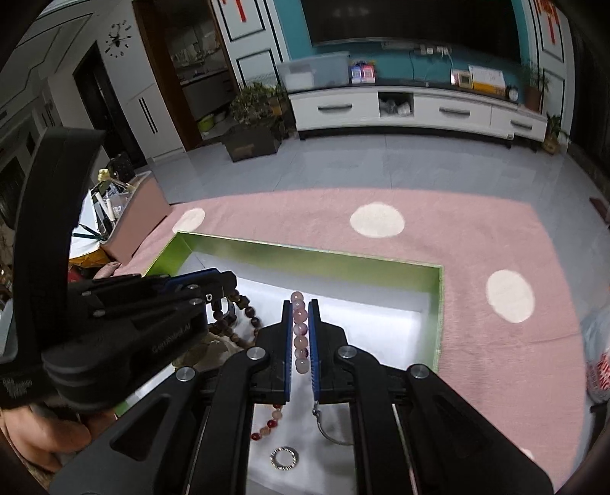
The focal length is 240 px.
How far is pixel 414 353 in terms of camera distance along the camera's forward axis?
0.174 metres

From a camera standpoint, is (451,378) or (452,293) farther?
(452,293)

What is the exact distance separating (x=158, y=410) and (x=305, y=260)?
0.165m

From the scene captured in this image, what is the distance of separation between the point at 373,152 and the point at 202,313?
1.465m

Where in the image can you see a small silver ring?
(284,459)

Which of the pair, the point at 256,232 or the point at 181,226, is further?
the point at 181,226

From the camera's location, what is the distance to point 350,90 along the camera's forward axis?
124.7cm

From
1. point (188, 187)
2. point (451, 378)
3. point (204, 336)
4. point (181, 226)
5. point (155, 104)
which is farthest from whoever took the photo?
point (155, 104)

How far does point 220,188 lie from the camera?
144.2 cm

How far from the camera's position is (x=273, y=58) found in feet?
4.564

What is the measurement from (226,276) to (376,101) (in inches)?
61.58

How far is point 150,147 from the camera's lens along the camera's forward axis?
2342 mm

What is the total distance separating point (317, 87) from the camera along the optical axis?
130.7 cm

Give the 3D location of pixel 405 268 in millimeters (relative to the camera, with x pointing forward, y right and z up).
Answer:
(162, 77, -16)

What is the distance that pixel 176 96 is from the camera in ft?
6.277

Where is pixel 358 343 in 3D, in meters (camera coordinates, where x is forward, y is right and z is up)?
(0.195, 0.051, -0.087)

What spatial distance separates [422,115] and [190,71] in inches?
136.63

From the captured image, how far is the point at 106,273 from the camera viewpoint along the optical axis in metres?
0.340
